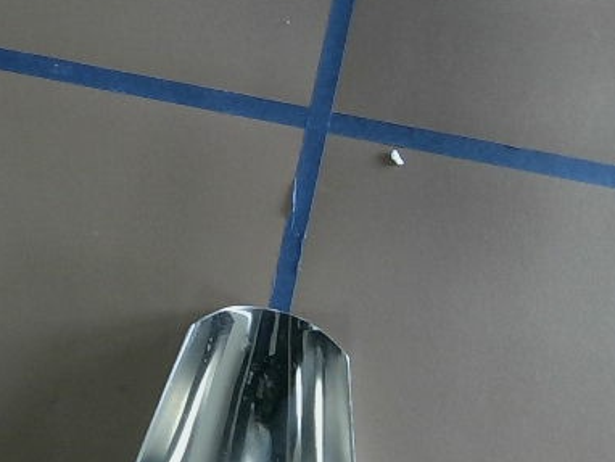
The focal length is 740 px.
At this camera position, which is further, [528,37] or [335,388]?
[528,37]

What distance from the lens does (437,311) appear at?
345mm

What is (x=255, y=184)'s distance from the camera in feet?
1.123

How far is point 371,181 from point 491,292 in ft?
0.244

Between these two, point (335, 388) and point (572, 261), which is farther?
point (572, 261)

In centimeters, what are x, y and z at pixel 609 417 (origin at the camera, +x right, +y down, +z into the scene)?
(13.6, 8.5, 34.9)

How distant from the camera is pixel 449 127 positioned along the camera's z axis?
0.352 meters

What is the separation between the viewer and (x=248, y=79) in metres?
0.345

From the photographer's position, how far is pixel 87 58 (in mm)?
340

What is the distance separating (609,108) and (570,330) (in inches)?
4.04

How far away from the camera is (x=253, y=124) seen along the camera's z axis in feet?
1.130

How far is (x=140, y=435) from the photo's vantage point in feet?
1.084

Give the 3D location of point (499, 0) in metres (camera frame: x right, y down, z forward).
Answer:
(0.087, -0.105, 0.357)

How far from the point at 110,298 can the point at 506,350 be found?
0.597 feet

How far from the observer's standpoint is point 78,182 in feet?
1.102

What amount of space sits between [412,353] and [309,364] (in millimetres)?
50

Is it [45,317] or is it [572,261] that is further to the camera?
[572,261]

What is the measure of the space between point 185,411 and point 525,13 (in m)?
0.236

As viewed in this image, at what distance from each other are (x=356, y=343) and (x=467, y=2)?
164mm

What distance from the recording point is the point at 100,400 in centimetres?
33.0

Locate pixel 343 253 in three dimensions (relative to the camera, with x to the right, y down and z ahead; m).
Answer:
(0.016, 0.010, 0.344)
